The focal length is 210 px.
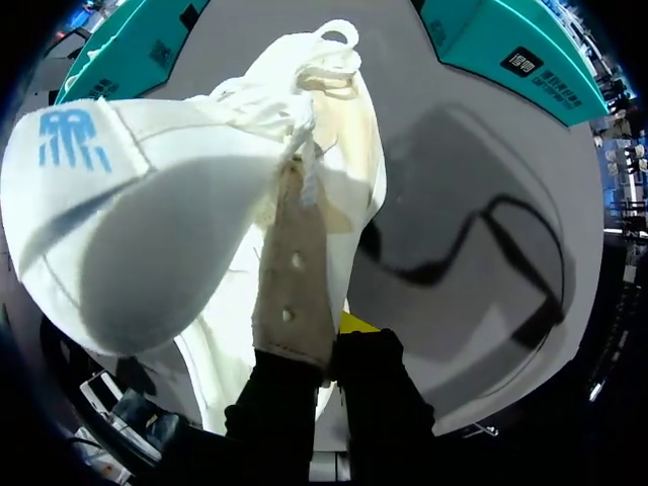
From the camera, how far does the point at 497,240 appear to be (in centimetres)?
20.0

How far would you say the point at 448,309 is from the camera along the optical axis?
208mm

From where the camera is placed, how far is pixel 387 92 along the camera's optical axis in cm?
19.4

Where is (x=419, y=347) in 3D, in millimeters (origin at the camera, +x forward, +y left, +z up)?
(211, -111, -135)

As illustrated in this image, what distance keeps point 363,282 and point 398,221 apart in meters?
0.07

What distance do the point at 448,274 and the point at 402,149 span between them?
0.14 m

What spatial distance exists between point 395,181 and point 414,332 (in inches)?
6.57

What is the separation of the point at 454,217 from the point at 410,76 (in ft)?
0.57

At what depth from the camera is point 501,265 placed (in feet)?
0.66

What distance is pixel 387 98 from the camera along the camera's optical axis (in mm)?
195

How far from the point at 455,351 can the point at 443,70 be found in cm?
36.9

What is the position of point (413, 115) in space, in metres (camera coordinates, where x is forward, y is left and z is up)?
(0.195, -0.096, 0.129)

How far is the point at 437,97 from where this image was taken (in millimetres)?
192

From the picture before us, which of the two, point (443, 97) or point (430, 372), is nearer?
point (443, 97)

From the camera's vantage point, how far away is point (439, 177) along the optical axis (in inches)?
7.83

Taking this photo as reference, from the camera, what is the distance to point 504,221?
0.20 metres

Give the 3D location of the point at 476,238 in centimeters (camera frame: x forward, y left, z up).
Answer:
(20.1, -17.1, -0.5)

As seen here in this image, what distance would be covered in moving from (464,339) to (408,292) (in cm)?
11.8

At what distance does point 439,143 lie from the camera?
0.644 ft

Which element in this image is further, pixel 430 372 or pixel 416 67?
pixel 430 372
